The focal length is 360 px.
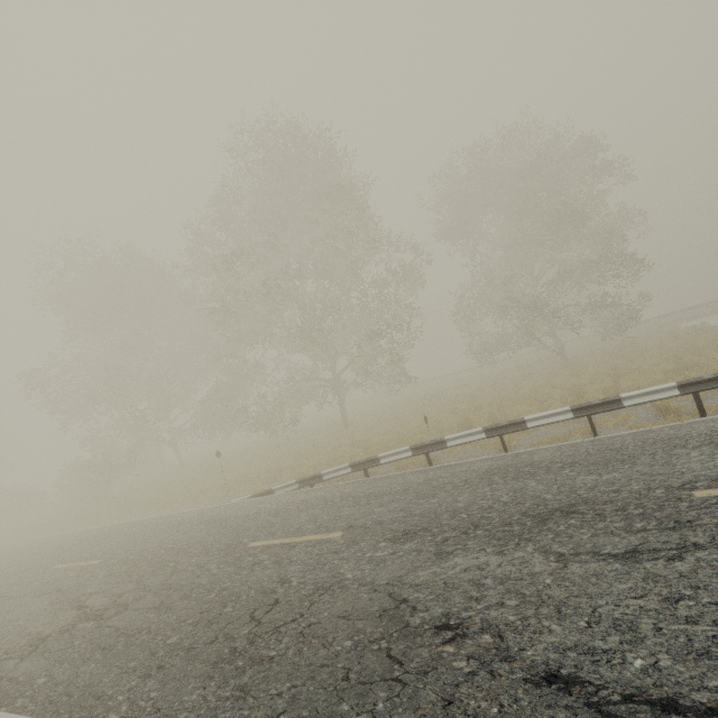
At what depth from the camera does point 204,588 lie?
604cm

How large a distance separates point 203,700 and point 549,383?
16473 millimetres

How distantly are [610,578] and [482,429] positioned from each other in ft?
18.1

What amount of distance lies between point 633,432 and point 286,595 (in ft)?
24.6

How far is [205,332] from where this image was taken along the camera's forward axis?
2759 centimetres

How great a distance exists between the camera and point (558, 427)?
10.2 m

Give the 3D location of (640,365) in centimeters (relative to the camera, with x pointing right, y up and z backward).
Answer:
(1166, -26, -1490)

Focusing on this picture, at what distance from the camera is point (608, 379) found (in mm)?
13438

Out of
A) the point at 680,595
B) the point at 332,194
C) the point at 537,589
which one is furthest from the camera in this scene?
the point at 332,194

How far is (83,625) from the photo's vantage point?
6.09 meters

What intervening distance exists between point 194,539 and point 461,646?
306 inches

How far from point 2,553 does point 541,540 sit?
21.0m

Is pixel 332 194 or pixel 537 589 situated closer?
pixel 537 589

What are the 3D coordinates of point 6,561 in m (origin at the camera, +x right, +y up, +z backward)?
(-12.86, -7.38, -13.09)

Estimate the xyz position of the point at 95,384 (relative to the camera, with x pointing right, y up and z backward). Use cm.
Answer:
(-1933, -185, -2638)

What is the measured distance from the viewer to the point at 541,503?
547 cm

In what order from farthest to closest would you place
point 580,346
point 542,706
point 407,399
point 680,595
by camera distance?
1. point 580,346
2. point 407,399
3. point 680,595
4. point 542,706

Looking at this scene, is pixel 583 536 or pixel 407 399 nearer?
pixel 583 536

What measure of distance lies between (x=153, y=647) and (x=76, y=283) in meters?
27.6

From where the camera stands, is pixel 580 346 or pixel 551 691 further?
pixel 580 346

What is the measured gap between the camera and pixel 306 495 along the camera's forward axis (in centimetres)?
1016

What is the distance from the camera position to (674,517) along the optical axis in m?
4.18

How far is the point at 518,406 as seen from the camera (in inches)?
490
